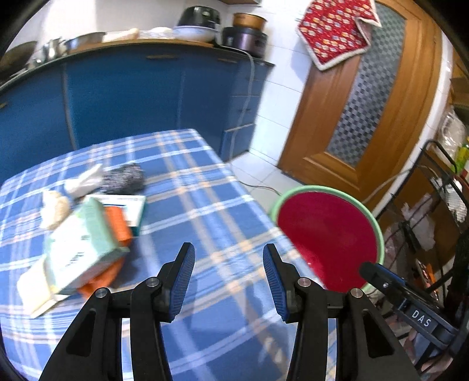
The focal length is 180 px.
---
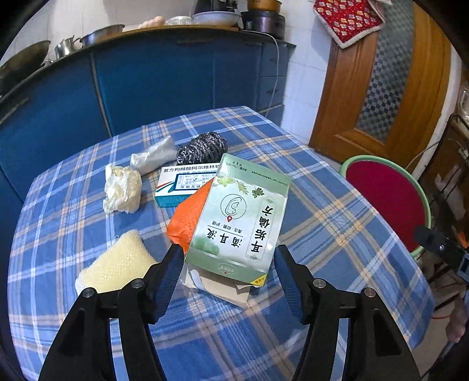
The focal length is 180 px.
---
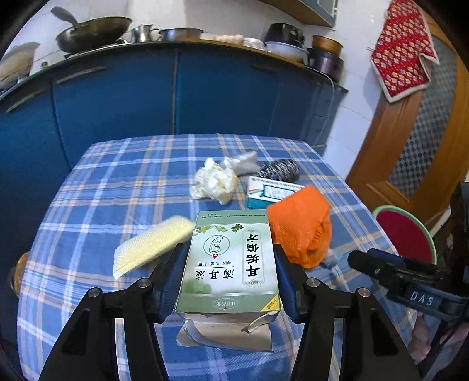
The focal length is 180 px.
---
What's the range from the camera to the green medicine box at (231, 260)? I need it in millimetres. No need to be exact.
~105 mm
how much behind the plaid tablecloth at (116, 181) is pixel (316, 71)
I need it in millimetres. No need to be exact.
~584 mm
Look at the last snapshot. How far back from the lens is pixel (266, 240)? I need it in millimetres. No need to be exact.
~116 mm
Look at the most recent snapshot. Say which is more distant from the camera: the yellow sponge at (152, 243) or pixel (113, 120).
Pixel (113, 120)
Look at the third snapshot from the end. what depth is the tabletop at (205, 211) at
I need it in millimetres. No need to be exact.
~235 mm
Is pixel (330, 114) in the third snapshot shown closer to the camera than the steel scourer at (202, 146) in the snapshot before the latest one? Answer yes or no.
No
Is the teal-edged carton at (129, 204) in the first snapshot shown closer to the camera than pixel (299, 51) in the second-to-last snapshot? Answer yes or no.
Yes
